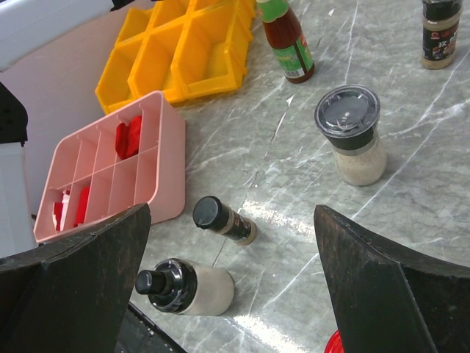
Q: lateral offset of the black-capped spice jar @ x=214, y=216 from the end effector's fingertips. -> left 1.0 in
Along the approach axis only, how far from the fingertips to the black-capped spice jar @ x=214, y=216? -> 3.8 in
